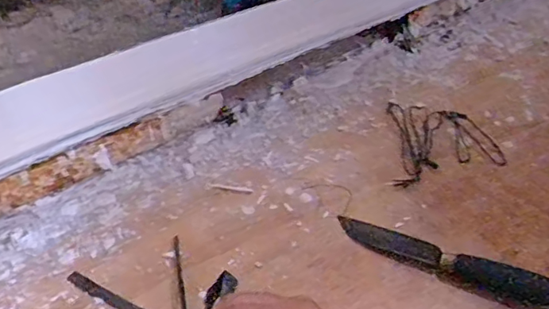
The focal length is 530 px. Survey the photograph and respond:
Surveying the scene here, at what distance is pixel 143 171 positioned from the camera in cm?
57.9

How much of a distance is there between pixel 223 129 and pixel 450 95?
322 mm

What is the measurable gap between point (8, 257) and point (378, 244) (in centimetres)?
34.7

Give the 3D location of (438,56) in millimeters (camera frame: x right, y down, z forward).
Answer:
(250, -149, 793)

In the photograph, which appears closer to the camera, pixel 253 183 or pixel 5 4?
pixel 253 183

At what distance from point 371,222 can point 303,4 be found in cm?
45.5

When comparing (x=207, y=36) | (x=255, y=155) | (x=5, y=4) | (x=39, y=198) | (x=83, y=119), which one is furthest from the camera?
(x=5, y=4)

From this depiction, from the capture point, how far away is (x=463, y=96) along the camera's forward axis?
2.381ft

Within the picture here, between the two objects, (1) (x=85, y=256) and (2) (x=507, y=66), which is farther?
(2) (x=507, y=66)

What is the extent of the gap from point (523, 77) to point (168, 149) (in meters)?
0.54

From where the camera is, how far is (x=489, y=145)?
0.65 meters

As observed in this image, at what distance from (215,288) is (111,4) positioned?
2.26 m

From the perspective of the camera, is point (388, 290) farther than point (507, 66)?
No

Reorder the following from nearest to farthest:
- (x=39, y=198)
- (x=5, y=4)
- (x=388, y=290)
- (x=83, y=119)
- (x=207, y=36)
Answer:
(x=388, y=290)
(x=39, y=198)
(x=83, y=119)
(x=207, y=36)
(x=5, y=4)

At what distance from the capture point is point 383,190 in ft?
1.92

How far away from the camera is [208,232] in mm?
522

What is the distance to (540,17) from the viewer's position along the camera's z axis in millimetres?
911

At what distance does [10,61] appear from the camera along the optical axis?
80.69 inches

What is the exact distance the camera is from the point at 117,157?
57.3 cm

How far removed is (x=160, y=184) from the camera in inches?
22.35

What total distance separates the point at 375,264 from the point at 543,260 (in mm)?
169

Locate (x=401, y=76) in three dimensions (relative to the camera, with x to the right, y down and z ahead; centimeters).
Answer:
(18.2, -11.1, 74.5)

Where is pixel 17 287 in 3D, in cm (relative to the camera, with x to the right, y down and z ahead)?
(-22.4, 11.6, 47.4)
